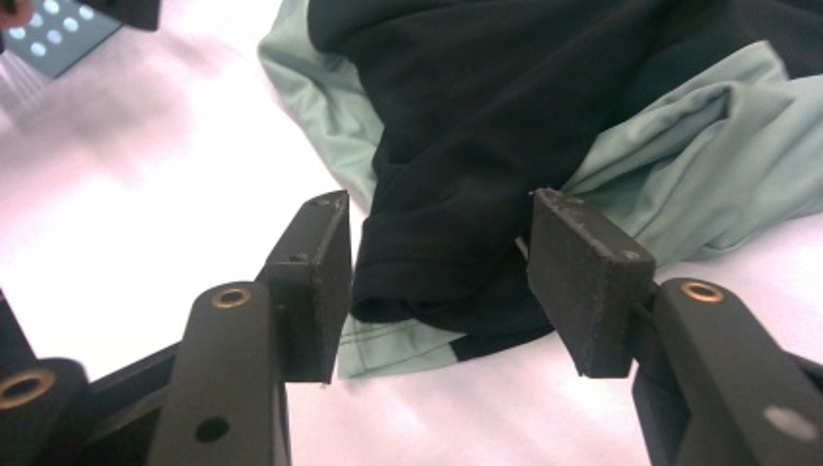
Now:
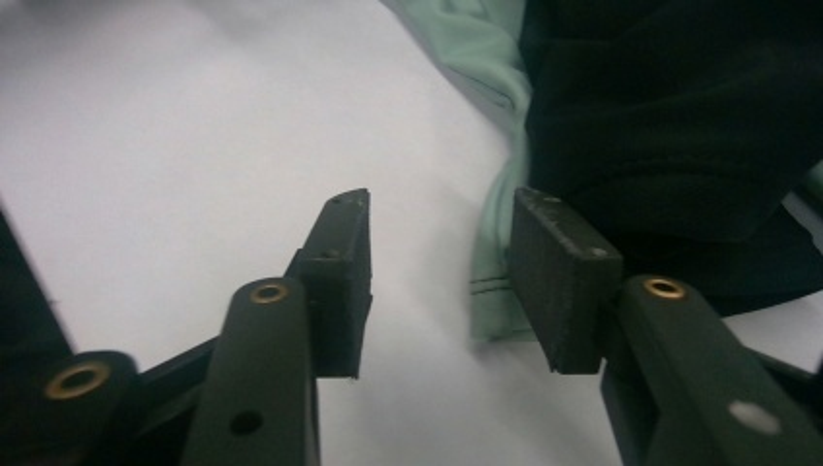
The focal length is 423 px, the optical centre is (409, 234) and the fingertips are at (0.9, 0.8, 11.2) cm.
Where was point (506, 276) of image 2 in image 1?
[361, 330]
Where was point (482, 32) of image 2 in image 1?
[356, 147]
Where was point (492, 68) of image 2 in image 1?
[355, 180]
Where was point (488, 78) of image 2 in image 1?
[353, 186]
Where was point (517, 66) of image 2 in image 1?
[371, 178]
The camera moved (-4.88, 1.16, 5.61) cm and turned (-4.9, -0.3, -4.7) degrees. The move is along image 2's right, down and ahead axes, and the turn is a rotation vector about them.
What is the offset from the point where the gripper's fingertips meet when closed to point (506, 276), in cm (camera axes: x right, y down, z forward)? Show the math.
Same point in image 1: (361, 330)
Lens distortion: small
Without the rotation = (361, 330) rotated by (4.9, 0.3, 4.7) degrees = (358, 289)
Shift in x = 358 − 506 = -148 px
Pixels from centre = 358 − 409 = -51 px
Depth = (focal length × move right − pixels from centre × move ahead) / shift = (423 × (-4.88) − (-51) × 5.61) / (-148) = (-2064.24 − (-286.11)) / (-148) = -1778.13 / (-148) = 12.0 cm
Right of the camera = (x − centre x) × depth / focal length = (506 − 409) × 12.0 / 423 = 2.8 cm
Down from the camera = (y − centre y) × depth / focal length = (276 − 234) × 12.0 / 423 = 1.2 cm
From the fingertips = (right, down, depth) − fingertips = (2.8, 1.2, 12.0) − (0.9, 0.8, 11.2) = (1.9, 0.4, 0.8) cm
Is that point where the fingertips would close? maybe
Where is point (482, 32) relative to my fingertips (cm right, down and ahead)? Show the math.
Same point in image 1: (356, 147)
Lens distortion: small
Without the rotation = (356, 147) rotated by (4.9, 0.3, 4.7) degrees = (366, 105)
Shift in x = 366 − 482 = -116 px
Pixels from centre = 366 − 409 = -43 px
Depth = (focal length × move right − pixels from centre × move ahead) / shift = (423 × (-4.88) − (-43) × 5.61) / (-116) = (-2064.24 − (-241.23)) / (-116) = -1823.01 / (-116) = 15.7 cm
Right of the camera = (x − centre x) × depth / focal length = (482 − 409) × 15.7 / 423 = 2.7 cm
Down from the camera = (y − centre y) × depth / focal length = (32 − 234) × 15.7 / 423 = -7.5 cm
From the fingertips = (right, down, depth) − fingertips = (2.7, -7.5, 15.7) − (0.9, 0.8, 11.2) = (1.8, -8.3, 4.5) cm
Is that point where the fingertips would close? no
